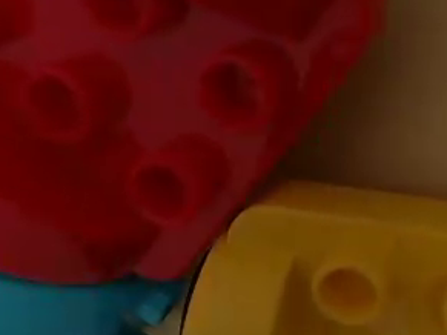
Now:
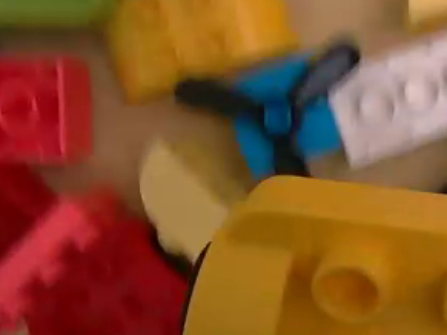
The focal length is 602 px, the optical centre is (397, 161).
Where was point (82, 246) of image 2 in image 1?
out of view
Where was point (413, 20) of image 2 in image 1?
out of view
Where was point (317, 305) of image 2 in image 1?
moved
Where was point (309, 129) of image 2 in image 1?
out of view
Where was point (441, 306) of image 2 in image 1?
moved
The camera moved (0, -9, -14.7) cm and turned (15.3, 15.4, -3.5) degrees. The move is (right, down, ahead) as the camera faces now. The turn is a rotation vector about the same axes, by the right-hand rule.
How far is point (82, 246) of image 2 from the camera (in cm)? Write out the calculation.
Same point in image 1: out of view, so can't triangulate
Estimated depth ≈ 19.6 cm
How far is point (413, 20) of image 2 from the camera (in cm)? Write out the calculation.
Same point in image 1: out of view, so can't triangulate
Estimated depth ≈ 19.5 cm
